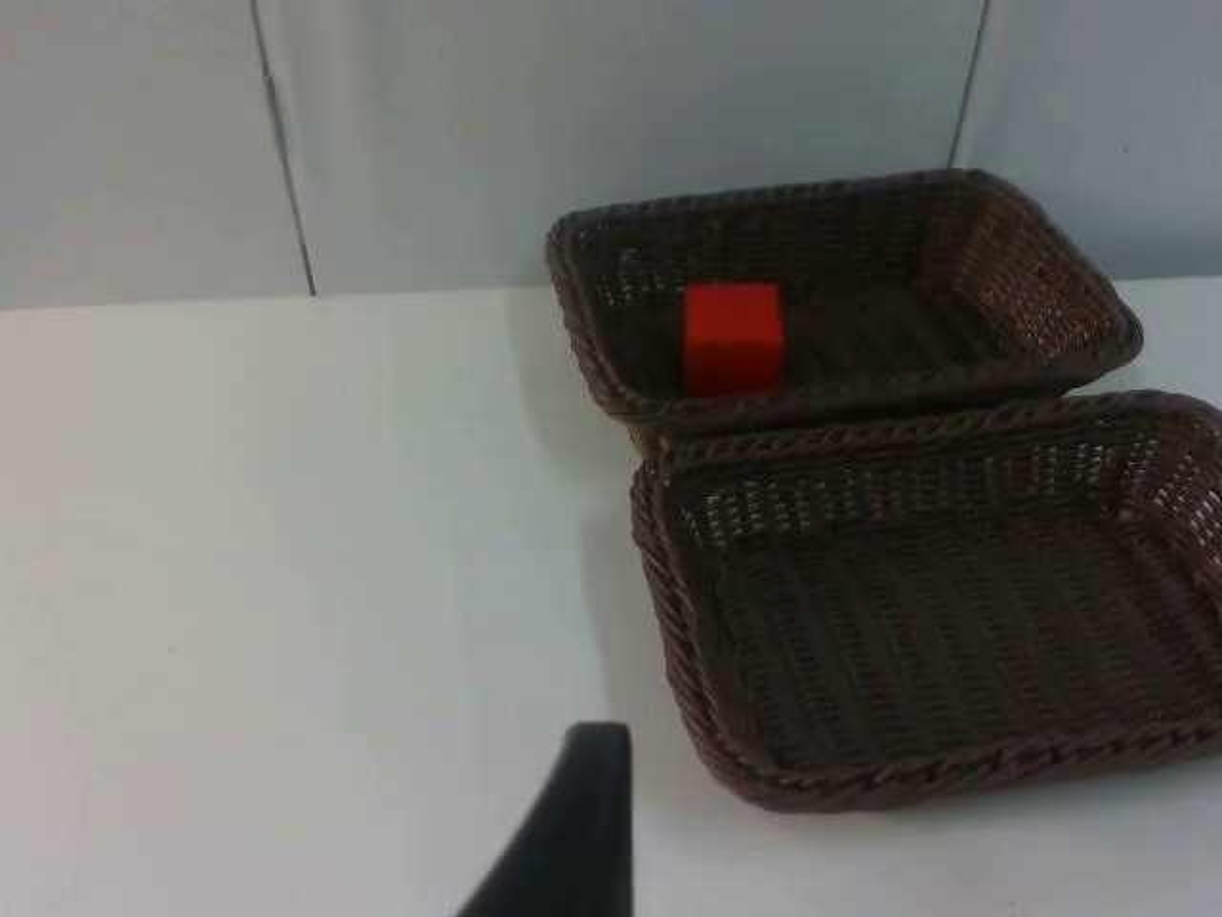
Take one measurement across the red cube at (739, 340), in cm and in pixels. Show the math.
Actual span ≈ 4.9 cm
Opposite edges: (686, 340), (781, 340)
Span in the image = 781 - 686 = 95 px
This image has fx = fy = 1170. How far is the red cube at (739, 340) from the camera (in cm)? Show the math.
Distance from the camera = focal length × actual span / span in the image = 1170 × 4.9 / 95 = 60.3 cm
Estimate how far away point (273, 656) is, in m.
0.54
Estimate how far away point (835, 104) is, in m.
0.69
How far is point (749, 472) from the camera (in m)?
0.55
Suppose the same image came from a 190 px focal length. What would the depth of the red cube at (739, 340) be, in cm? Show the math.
Distance from the camera = focal length × actual span / span in the image = 190 × 4.9 / 95 = 9.8 cm
